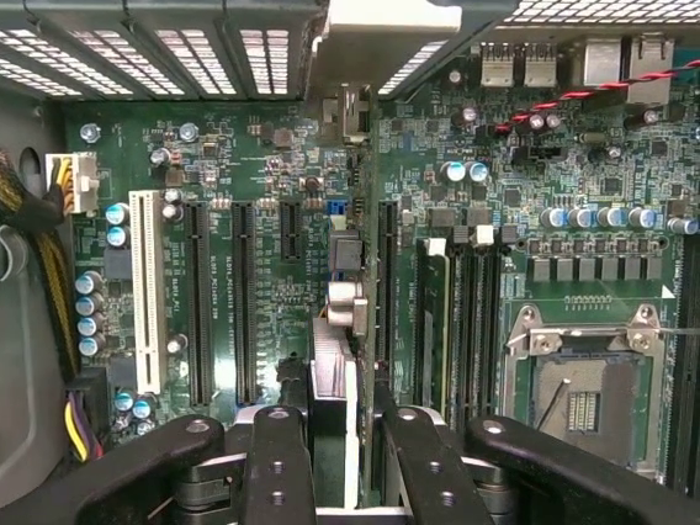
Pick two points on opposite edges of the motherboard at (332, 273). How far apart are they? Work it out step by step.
Physical span: about 27.2 cm
Edge pixels: (76, 267), (679, 282)
Span in the image = sqrt((679 - 76)^2 + (282 - 267)^2) = 603 px
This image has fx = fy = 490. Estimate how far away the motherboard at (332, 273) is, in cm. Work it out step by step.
Depth = focal length * physical span / span in the image = 490 * 27.2 / 603 = 22.1 cm
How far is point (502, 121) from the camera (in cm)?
21.1
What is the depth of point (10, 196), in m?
0.14
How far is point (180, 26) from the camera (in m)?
0.11
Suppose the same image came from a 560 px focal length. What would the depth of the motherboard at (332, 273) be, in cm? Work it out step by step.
Depth = focal length * physical span / span in the image = 560 * 27.2 / 603 = 25.3 cm
